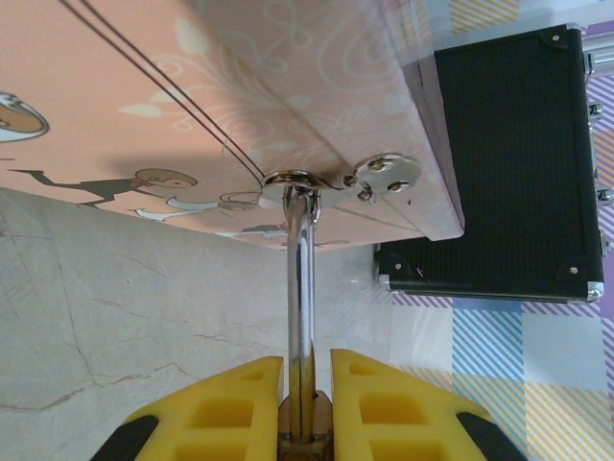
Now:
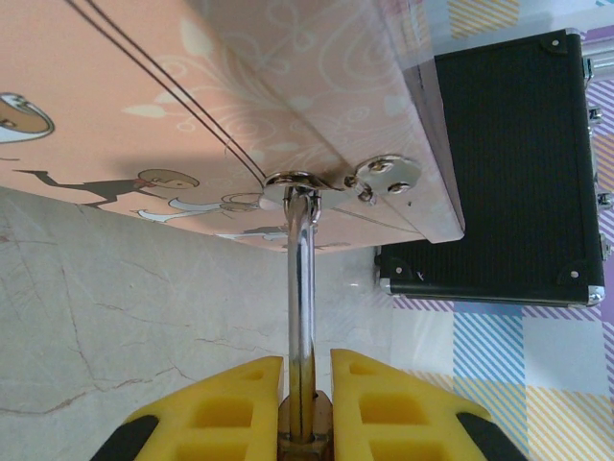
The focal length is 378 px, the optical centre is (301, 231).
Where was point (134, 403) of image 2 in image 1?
[133, 399]
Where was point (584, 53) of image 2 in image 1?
[585, 48]
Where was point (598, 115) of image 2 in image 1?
[598, 111]
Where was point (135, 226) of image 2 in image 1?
[133, 221]
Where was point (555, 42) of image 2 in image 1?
[556, 37]
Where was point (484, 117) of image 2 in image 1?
[483, 113]
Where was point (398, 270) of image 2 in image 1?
[397, 266]
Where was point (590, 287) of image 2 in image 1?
[589, 283]
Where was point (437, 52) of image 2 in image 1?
[437, 47]
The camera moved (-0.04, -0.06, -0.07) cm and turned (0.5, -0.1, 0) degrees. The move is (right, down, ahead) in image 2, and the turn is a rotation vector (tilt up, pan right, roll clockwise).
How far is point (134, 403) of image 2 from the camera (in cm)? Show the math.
Same point in image 1: (133, 399)
Lens distortion: small
Corrected for the turn = (133, 399) rotated by (-0.5, 0.1, 0) degrees = (133, 403)
Shift in x = 133 - 134 = -1 px, too small to triangulate
Depth by eye ≈ 13.8 cm
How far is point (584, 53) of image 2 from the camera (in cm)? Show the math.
Same point in image 1: (585, 48)
Lens distortion: small
Corrected for the turn = (585, 48) rotated by (-0.5, 0.1, 0) degrees = (585, 52)
Shift in x = 585 - 584 = 1 px, too small to triangulate
Depth by eye ≈ 54.7 cm
